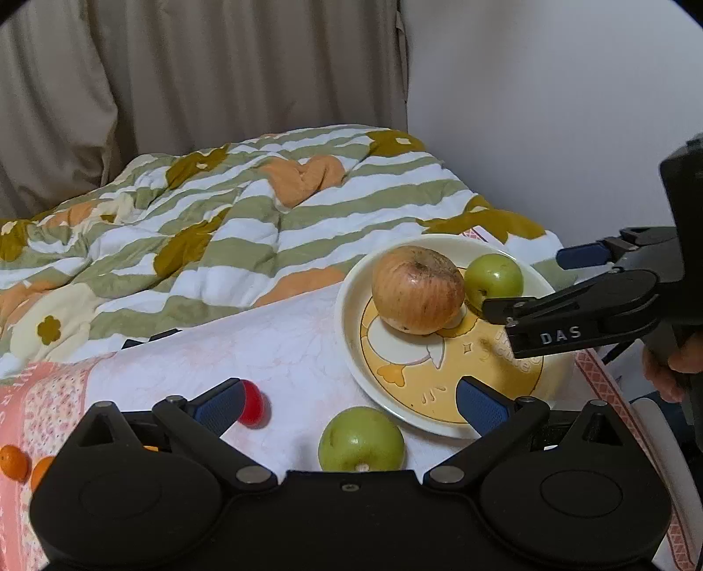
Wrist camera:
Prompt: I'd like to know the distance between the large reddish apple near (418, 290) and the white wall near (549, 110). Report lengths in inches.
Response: 27.9

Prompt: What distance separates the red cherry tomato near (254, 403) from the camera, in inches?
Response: 8.6

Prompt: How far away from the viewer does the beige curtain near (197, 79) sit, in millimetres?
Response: 913

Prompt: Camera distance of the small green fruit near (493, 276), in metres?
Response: 0.253

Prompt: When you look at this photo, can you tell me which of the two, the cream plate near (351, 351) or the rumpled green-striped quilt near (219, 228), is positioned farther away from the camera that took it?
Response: rumpled green-striped quilt

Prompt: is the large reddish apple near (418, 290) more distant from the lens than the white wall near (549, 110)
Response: No

